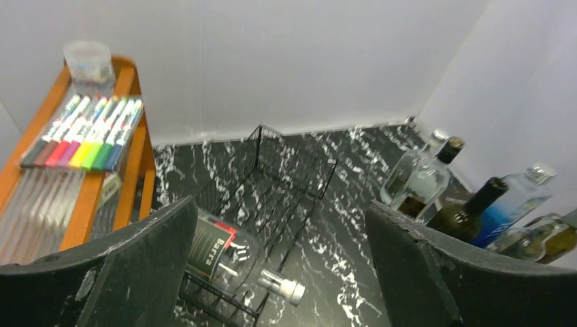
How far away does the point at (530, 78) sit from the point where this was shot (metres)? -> Around 0.736 m
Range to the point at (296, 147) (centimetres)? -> Around 87.8 cm
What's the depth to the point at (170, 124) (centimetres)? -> Around 78.8 cm
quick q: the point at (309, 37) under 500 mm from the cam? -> No
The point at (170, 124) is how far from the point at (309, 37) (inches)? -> Around 16.9 in
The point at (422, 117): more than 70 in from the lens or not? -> No
